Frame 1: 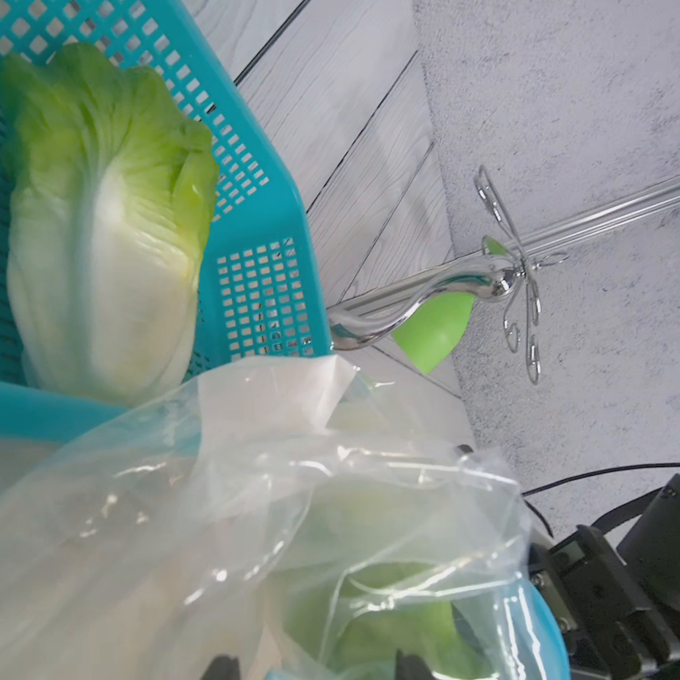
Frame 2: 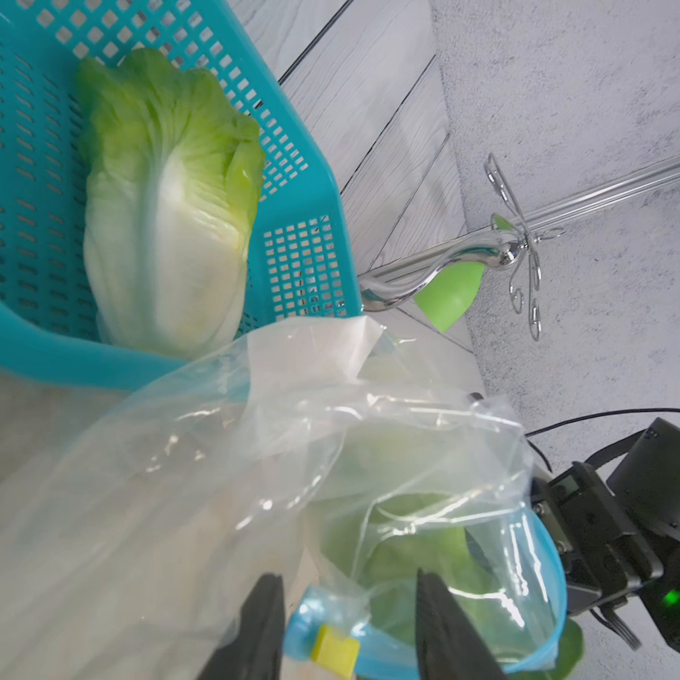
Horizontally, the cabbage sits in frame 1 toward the left.
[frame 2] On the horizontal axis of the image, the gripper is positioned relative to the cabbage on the right.
